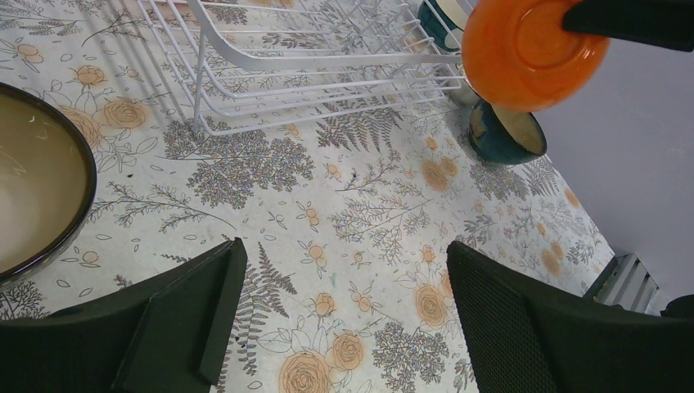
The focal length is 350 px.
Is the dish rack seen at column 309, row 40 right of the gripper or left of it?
Left, I think.

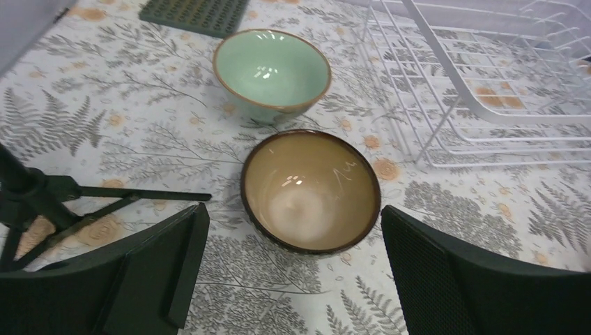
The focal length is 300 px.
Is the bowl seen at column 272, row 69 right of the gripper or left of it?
Left, I think.

